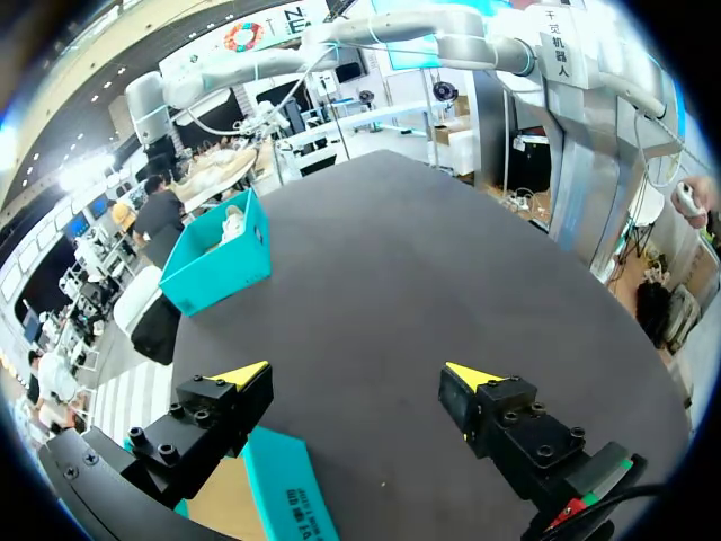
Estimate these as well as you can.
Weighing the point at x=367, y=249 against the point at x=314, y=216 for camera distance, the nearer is the point at x=367, y=249.
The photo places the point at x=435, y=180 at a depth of 72.7 centimeters.
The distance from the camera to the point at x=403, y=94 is 350.1 centimeters.
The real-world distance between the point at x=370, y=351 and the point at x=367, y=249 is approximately 25.9 centimeters.
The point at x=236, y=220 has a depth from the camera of 65.0 centimeters.
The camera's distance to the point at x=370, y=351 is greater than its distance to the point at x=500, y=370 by 8.6 centimeters.
